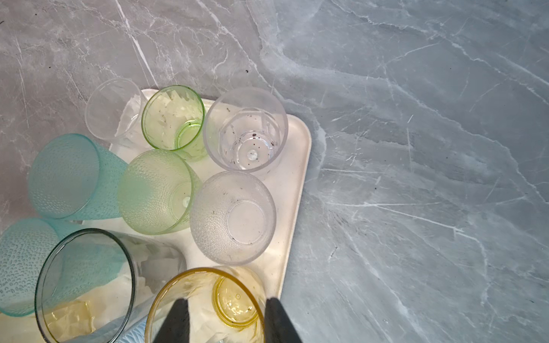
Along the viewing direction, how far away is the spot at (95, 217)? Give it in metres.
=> The spot at (95, 217) sits about 0.23 metres away.
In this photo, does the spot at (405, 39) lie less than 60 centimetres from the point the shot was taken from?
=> Yes.
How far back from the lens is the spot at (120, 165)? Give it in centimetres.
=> 25 centimetres or so.
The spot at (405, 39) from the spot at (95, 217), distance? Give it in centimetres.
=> About 43 centimetres, straight-line.
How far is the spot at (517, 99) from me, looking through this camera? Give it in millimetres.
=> About 347 millimetres from the camera.
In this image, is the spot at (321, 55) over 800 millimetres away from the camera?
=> No.
